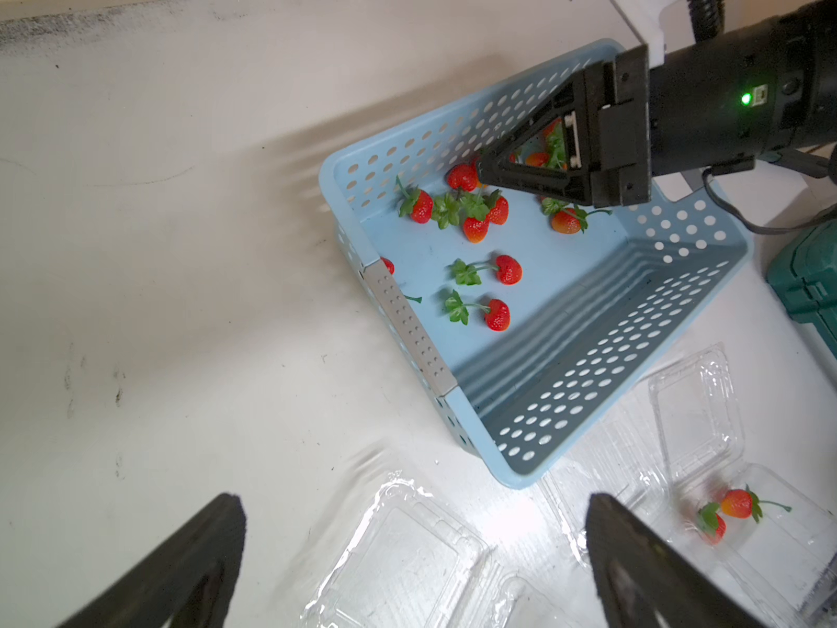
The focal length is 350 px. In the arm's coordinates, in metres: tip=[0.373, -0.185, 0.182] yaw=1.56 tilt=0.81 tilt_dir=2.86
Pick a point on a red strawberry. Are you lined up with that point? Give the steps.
Red strawberry: pixel (474, 227)
Spot straight below the gripper: (351, 460)
Offset right in the image ≈ 0.094 m
Offset up in the image ≈ 0.176 m
Image right, in the arm's axes = (cos(yaw), sin(yaw)) = (cos(1.56), sin(1.56)) = (0.011, 1.000)
Image up, in the arm's axes = (-sin(yaw), cos(yaw)) = (-1.000, 0.011)
Move = offset right · image right + offset up · image up = 0.094 · (0.011, 1.000) + 0.176 · (-1.000, 0.011) = (-0.175, 0.096) m
New position = tip + move = (0.373, -0.185) + (-0.175, 0.096) = (0.198, -0.089) m
Length of the move = √((-0.175)² + 0.096²) = 0.200 m
Lined up (within 0.02 m)? 0.200 ≥ 0.02, so no
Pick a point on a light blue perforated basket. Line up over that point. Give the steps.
Light blue perforated basket: pixel (613, 289)
Spot straight below the gripper: (351, 460)
Offset right in the image ≈ 0.245 m
Offset up in the image ≈ 0.142 m
Image right, in the arm's axes = (cos(yaw), sin(yaw)) = (cos(1.56), sin(1.56)) = (0.011, 1.000)
Image up, in the arm's axes = (-sin(yaw), cos(yaw)) = (-1.000, 0.011)
Move = offset right · image right + offset up · image up = 0.245 · (0.011, 1.000) + 0.142 · (-1.000, 0.011) = (-0.139, 0.247) m
New position = tip + move = (0.373, -0.185) + (-0.139, 0.247) = (0.234, 0.062) m
Length of the move = √((-0.139)² + 0.247²) = 0.283 m
Lined up to begin with (within 0.02 m)? 0.283 ≥ 0.02, so no
